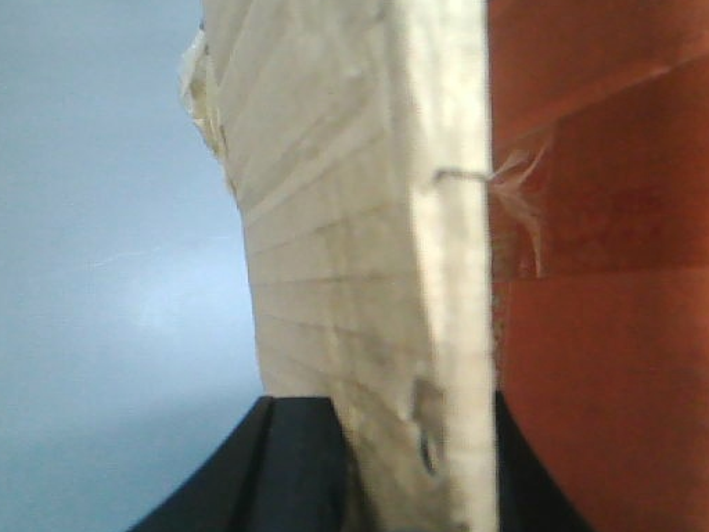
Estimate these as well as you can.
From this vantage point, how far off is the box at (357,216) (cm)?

9.2 cm

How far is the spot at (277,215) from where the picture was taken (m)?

0.145 m

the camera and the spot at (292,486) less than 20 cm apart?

Yes

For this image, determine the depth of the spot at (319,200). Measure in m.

0.108 m

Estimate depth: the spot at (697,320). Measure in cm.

13.0 cm

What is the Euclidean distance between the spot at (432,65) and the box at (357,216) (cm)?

2.7 cm

